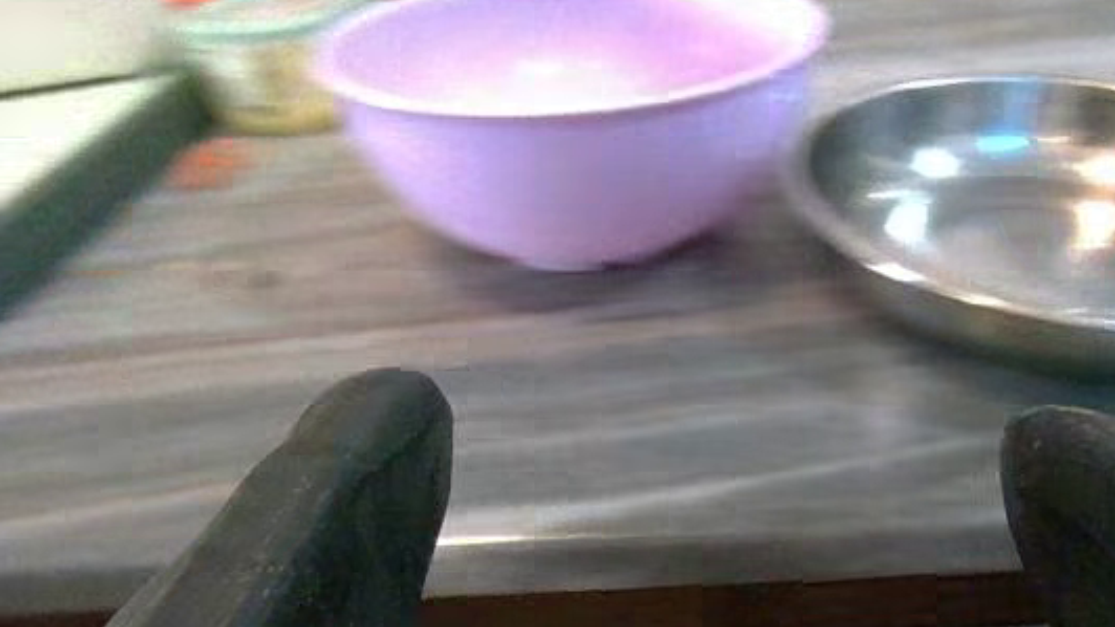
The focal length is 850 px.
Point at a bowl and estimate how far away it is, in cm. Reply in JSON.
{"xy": [564, 118], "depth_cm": 18.5}
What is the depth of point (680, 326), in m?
0.23
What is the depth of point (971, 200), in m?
0.26
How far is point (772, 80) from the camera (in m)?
0.20
